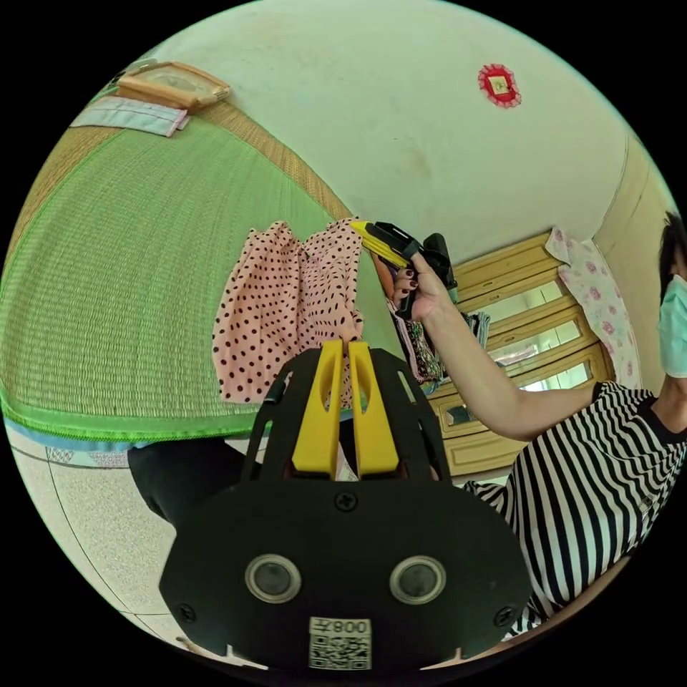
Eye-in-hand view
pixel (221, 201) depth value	15.0 in
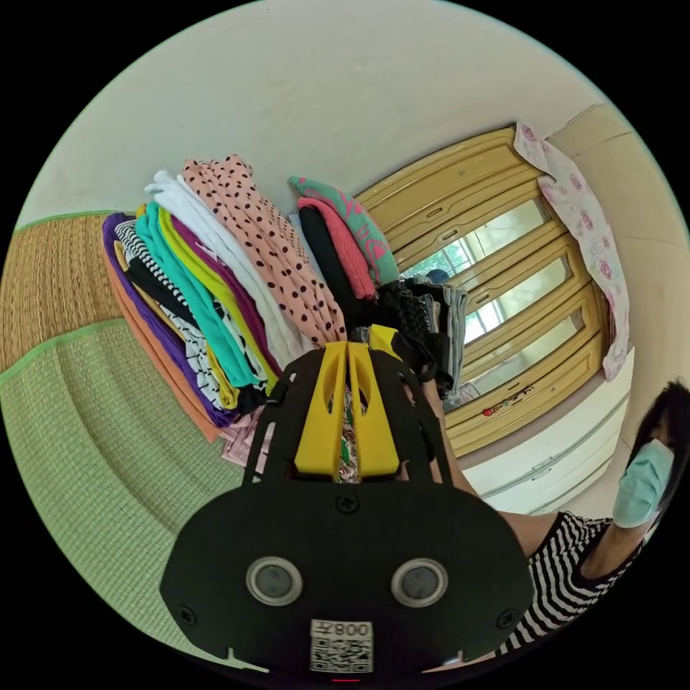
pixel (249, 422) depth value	15.0 in
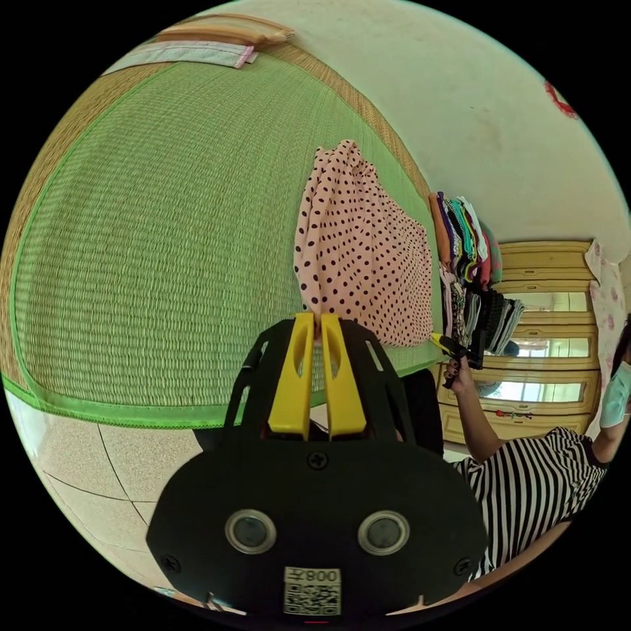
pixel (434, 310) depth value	39.1 in
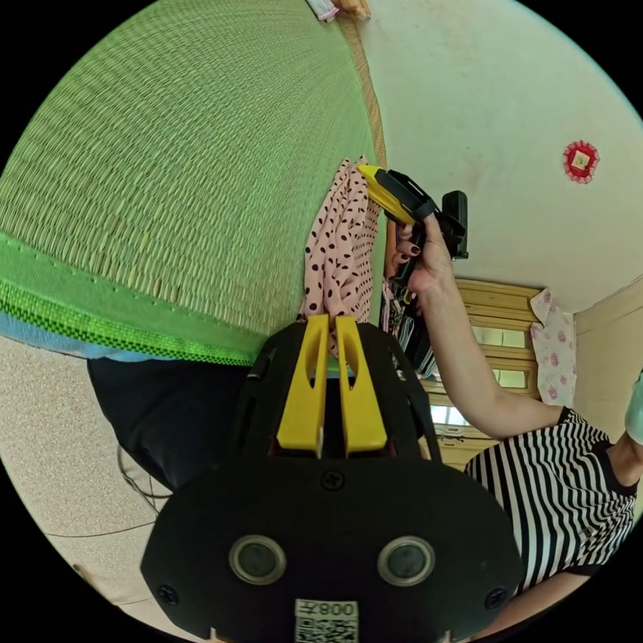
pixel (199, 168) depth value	4.7 in
